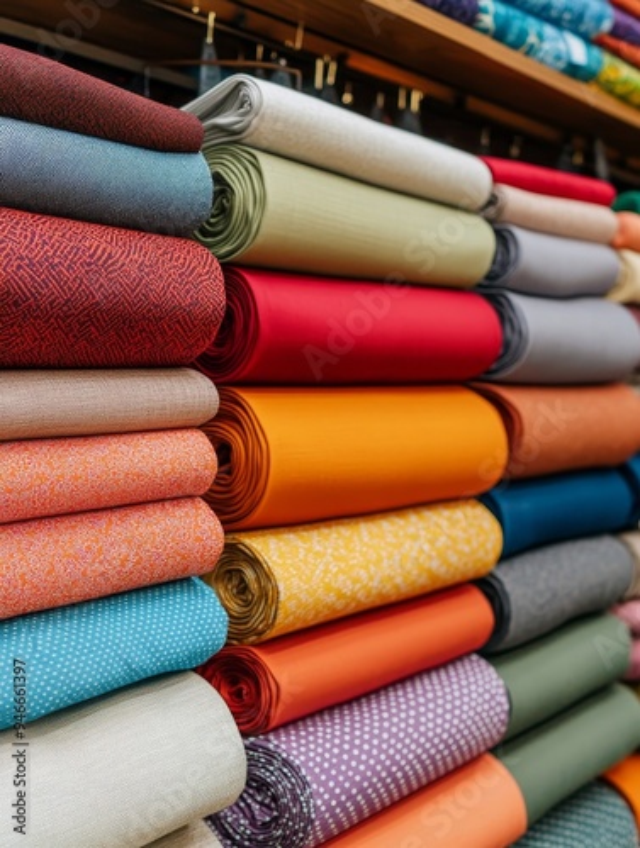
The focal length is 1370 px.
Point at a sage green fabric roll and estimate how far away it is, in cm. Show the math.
Pixel: (335, 223)
Opposite edges: (216, 199), (491, 256)
Size in pixels = sqrt((491 - 216)^2 + (256 - 199)^2) = 281 px
Physical size: about 41.1 cm
Depth = focal length * physical size / size in pixels = 1370 * 41.1 / 281 = 200.4 cm
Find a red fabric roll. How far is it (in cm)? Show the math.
Pixel: (347, 333)
Opposite edges: (221, 329), (499, 336)
Size in pixels = sqrt((499 - 221)^2 + (336 - 329)^2) = 278 px
Physical size: about 41.5 cm
Depth = focal length * physical size / size in pixels = 1370 * 41.5 / 278 = 204.5 cm
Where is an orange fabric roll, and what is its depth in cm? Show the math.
Pixel: (350, 451)
Opposite edges: (221, 462), (506, 441)
Size in pixels = sqrt((506 - 221)^2 + (462 - 441)^2) = 286 px
Physical size: about 42.8 cm
Depth = focal length * physical size / size in pixels = 1370 * 42.8 / 286 = 205.0 cm
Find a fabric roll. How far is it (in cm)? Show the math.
Pixel: (340, 143)
Opposite edges: (197, 99), (489, 187)
Size in pixels = sqrt((489 - 197)^2 + (187 - 99)^2) = 305 px
Physical size: about 44.6 cm
Depth = focal length * physical size / size in pixels = 1370 * 44.6 / 305 = 200.3 cm
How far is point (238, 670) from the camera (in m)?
2.009
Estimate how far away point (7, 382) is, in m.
1.671
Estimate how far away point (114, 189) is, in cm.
174.3
